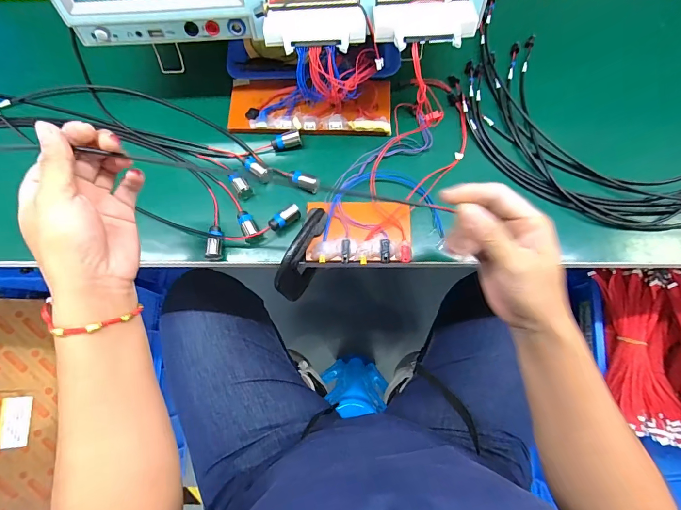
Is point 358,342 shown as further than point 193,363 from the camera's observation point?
Yes

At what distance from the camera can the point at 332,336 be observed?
3.582 feet

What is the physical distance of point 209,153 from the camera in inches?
17.76

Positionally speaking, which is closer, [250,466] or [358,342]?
[250,466]

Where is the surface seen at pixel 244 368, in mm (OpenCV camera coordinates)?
(-142, 169, 538)

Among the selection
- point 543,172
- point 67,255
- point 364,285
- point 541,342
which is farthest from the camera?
point 364,285

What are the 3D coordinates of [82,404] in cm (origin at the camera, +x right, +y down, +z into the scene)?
(-19.3, 11.1, 27.0)

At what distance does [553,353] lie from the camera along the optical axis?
307 millimetres

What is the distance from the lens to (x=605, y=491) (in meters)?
0.311

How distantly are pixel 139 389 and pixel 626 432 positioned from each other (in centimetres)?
41.6

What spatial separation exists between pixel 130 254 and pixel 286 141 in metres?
0.221

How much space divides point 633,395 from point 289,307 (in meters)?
0.778

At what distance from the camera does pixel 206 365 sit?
526mm

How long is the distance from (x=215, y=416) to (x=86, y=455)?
24.4 centimetres

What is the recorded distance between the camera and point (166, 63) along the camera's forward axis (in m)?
0.474

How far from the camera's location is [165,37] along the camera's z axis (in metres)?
0.381

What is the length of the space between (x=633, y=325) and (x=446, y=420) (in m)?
0.327

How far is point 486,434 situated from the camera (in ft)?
1.637

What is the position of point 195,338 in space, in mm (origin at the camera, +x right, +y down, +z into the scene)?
(-217, 124, 542)

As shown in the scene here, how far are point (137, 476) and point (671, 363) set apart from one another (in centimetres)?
72.3

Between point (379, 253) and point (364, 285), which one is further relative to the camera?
point (364, 285)

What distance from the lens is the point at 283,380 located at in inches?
22.13

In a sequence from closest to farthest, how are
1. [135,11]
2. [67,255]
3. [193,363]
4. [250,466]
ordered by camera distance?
[67,255], [135,11], [250,466], [193,363]
